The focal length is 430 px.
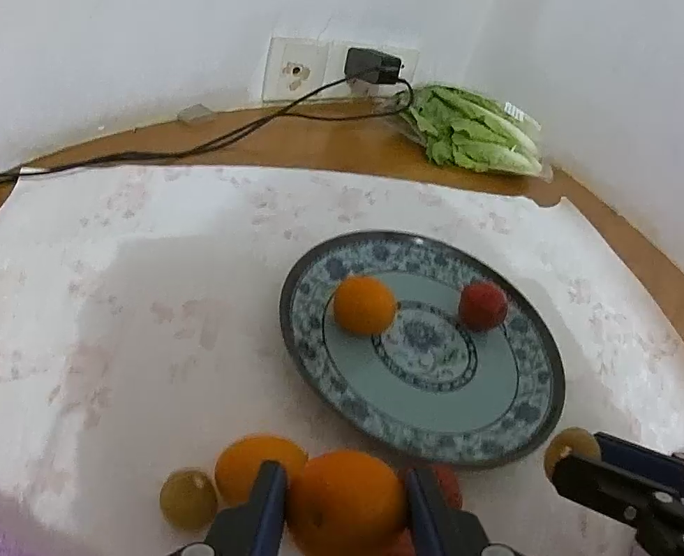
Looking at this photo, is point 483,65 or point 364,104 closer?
point 364,104

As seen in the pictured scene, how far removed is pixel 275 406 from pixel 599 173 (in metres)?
0.65

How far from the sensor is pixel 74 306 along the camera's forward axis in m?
0.21

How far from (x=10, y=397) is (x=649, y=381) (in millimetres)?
442

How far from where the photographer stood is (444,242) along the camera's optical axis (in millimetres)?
338

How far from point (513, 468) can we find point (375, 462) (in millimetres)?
131

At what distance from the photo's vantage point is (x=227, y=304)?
0.786ft

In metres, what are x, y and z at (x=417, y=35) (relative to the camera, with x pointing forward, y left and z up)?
(0.596, -0.114, 0.391)

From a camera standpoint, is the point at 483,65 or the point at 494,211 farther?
the point at 483,65

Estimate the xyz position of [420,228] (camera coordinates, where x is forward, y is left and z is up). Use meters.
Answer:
(0.346, -0.064, 0.042)

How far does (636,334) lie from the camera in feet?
1.07

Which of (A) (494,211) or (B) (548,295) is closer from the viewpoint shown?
(B) (548,295)

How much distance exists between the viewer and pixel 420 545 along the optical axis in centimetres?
8.5

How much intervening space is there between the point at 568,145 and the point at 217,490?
0.71 meters

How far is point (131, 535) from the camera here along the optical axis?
133mm

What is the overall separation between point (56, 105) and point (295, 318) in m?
0.35

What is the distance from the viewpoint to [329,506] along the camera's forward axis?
0.313 feet

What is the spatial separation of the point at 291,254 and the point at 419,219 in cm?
12.8

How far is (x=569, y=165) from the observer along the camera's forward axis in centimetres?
63.4

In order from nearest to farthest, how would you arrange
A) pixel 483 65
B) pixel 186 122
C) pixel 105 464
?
1. pixel 105 464
2. pixel 186 122
3. pixel 483 65

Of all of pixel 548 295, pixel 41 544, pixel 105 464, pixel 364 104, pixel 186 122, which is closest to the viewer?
pixel 41 544

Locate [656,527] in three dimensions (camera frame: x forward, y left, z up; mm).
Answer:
(91, -101, -72)

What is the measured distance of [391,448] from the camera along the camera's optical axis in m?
0.17
